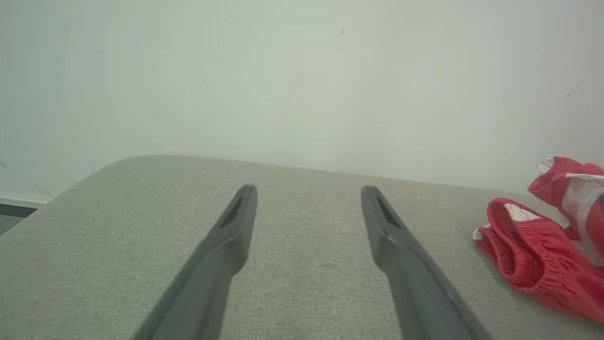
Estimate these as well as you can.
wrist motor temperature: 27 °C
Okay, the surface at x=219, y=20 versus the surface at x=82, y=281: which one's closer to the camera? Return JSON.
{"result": "surface at x=82, y=281"}
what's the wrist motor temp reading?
27 °C
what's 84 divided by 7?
12
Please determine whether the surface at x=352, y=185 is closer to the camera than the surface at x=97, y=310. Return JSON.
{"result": false}
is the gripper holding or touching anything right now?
No, nothing between the fingers
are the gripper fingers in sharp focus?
No, the fingers look soft and blurry.
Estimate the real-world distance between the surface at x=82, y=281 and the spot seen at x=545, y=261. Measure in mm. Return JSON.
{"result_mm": 431}
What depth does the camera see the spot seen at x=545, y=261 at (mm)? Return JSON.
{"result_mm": 229}
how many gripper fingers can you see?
Two gripper fingers are visible.
